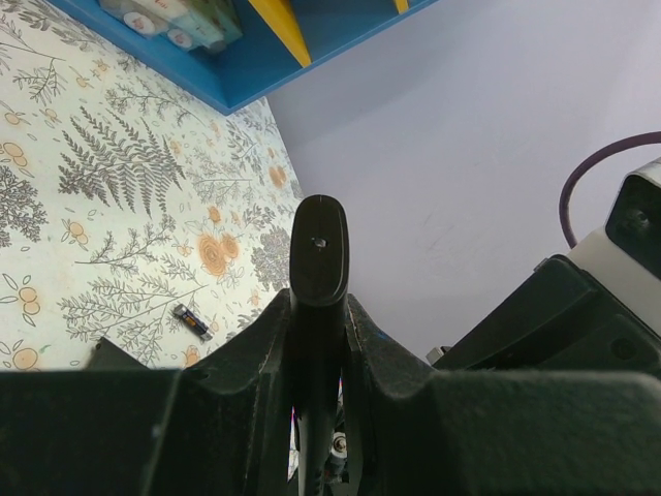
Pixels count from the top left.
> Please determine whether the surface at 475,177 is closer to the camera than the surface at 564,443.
No.
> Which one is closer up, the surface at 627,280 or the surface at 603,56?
The surface at 627,280.
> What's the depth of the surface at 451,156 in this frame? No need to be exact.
733 millimetres.
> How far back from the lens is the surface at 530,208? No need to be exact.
702 millimetres.
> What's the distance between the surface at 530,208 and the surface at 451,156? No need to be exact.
163 millimetres.
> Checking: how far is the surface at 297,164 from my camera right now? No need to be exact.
821 millimetres.
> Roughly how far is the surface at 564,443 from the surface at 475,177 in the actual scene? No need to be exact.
755 millimetres.
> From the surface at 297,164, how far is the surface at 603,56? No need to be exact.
553 millimetres.
